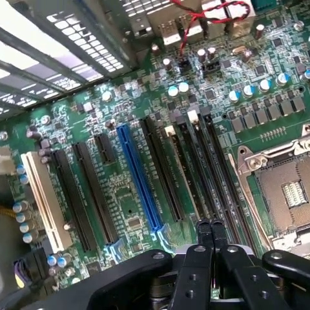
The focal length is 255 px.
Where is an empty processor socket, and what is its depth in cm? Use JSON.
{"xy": [296, 194], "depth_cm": 20.7}
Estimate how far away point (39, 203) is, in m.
0.20
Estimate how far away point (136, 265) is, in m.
0.10
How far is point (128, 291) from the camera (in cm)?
8.8
